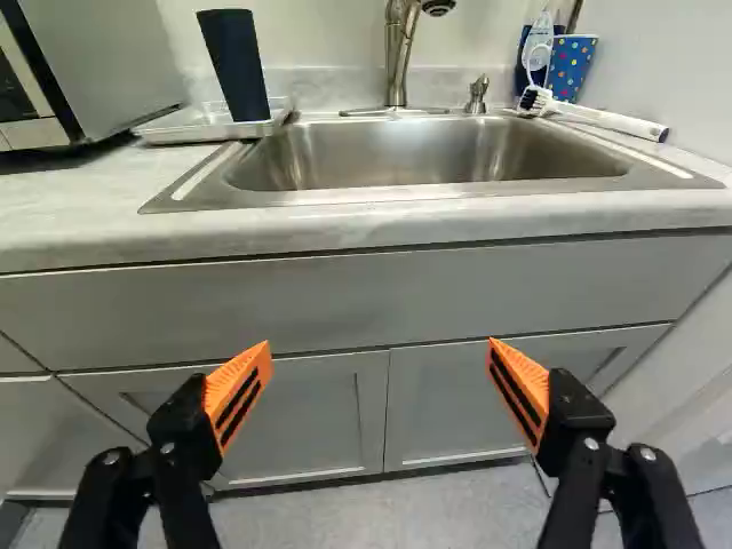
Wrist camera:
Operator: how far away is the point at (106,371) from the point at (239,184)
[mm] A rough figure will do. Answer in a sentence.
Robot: Measured in 3D, the distance from the point at (239,184) to the point at (106,371) is 310 mm.
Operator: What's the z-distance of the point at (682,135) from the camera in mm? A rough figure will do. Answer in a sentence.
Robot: Measured from the camera, the point at (682,135) is 416 mm away.
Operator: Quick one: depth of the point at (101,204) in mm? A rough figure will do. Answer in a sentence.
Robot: The photo places the point at (101,204) at a depth of 276 mm.
